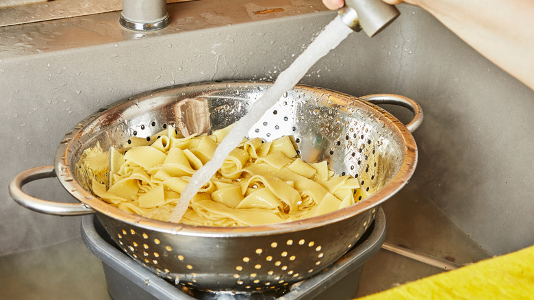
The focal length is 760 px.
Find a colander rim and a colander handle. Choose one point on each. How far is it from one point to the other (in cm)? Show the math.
Colander rim: pixel (233, 231), depth: about 51.5 cm
Colander handle: pixel (41, 203), depth: about 54.9 cm
Gap across the image: about 14.0 cm
Depth gap = 54.9 - 51.5 = 3.4 cm
Straight-line distance = sqrt(gap across the image^2 + depth gap^2) = sqrt(14.0^2 + 3.4^2) = 14.4 cm
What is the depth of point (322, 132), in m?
0.734
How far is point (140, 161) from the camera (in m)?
0.679
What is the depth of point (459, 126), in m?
0.770
